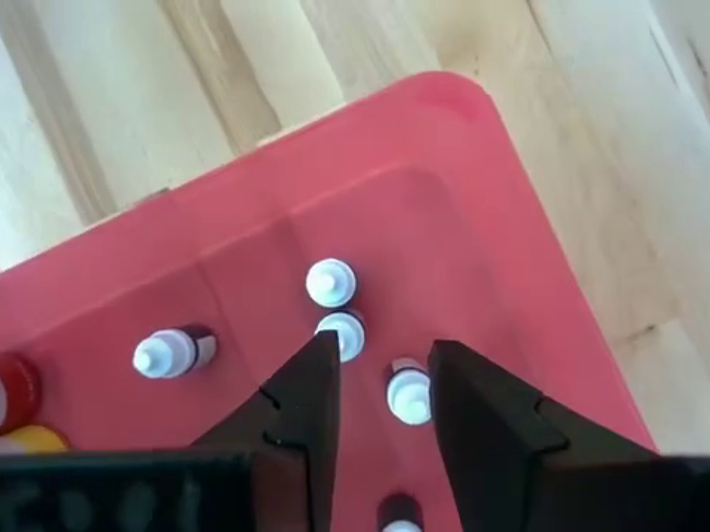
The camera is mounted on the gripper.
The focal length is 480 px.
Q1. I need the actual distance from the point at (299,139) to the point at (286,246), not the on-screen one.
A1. roughly 4.7cm

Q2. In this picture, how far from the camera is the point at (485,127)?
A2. roughly 20.6cm

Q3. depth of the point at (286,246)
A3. roughly 20.7cm

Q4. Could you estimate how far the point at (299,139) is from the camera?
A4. roughly 20.9cm

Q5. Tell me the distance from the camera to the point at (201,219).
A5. roughly 20.9cm

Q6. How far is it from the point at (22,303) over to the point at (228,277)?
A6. roughly 9.5cm

